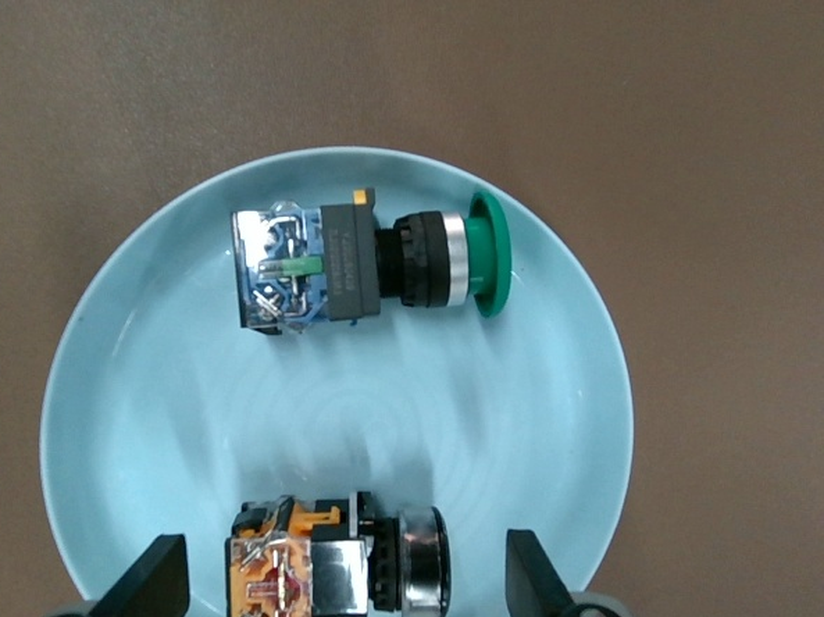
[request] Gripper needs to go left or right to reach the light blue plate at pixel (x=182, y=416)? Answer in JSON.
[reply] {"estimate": "left"}
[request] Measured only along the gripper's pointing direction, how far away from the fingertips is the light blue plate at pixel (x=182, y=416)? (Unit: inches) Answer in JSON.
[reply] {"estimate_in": 0.6}
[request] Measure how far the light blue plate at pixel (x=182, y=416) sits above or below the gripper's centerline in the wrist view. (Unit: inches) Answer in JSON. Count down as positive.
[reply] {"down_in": -1.4}
